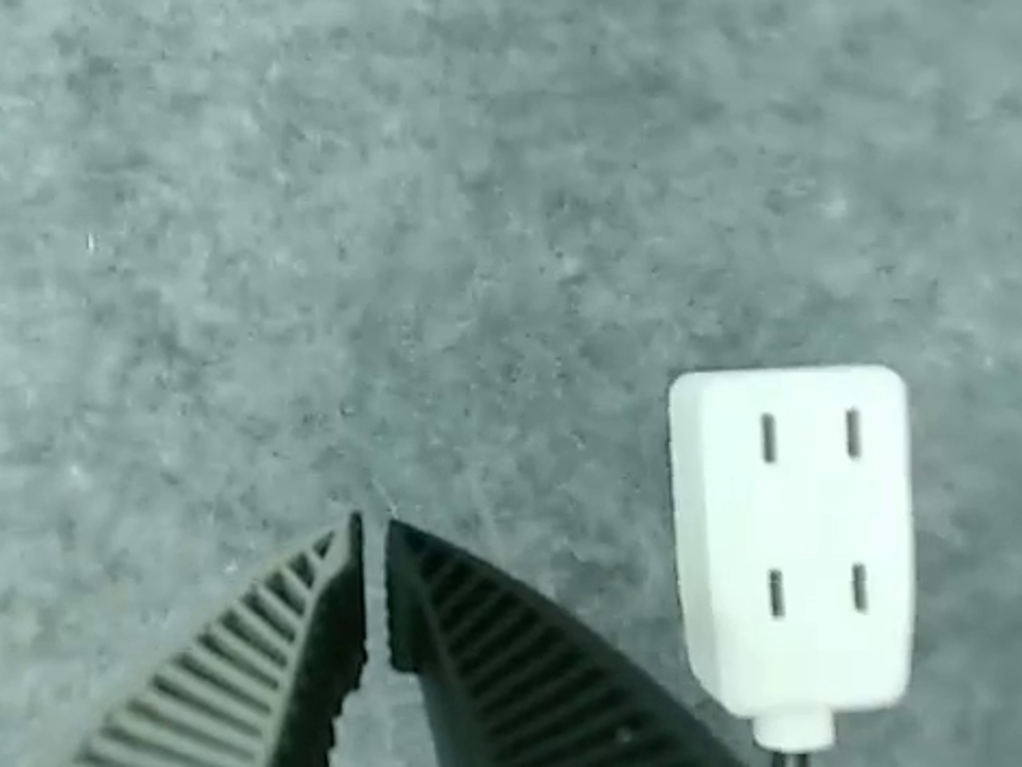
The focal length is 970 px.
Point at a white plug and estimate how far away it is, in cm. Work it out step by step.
Position in the image: (789, 458)
Opposite edges: (787, 368), (804, 753)
Span in pixels = √((804 − 787)² + (753 − 368)²) = 385 px
Actual span ≈ 5.8 cm
Distance from the camera = focal length × actual span ÷ span in pixels = 970 × 5.8 ÷ 385 = 14.6 cm
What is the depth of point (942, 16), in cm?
16.8
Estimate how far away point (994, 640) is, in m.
0.16
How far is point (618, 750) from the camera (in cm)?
8.6
